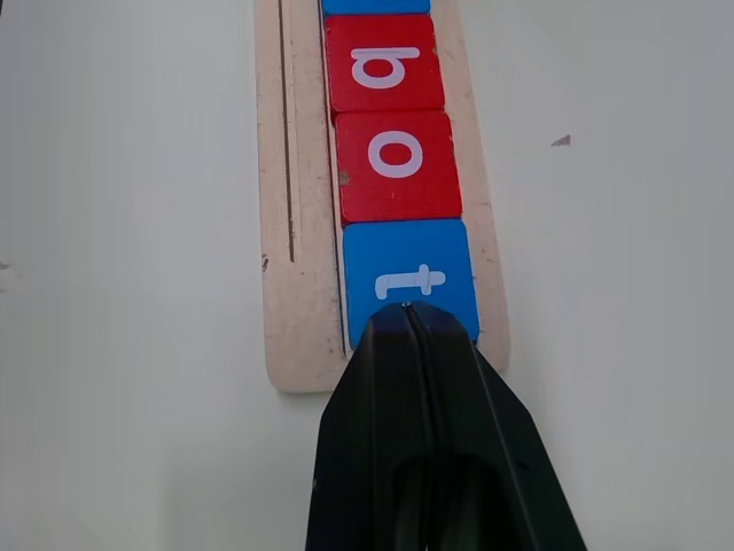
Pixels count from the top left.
**What distance separates the spot at pixel (306, 392) from the camera? (Unit: cm) Don't use digits.**
Eleven centimetres

**What distance separates the spot at pixel (39, 497) from the camera? (Unit: cm) Don't use digits.**
Eleven centimetres

**What distance separates the spot at pixel (407, 224) from the camera? (Unit: cm) Don't use digits.**
Eleven centimetres

**What distance separates the spot at pixel (197, 78) from the camera? (Unit: cm) Don't use digits.**
Thirteen centimetres

**What distance separates the spot at pixel (671, 463) from the camera? (Unit: cm) Don't use digits.**
Eleven centimetres

**What distance separates the spot at pixel (302, 379) from the camera? (Unit: cm) Don't use digits.**
Eleven centimetres

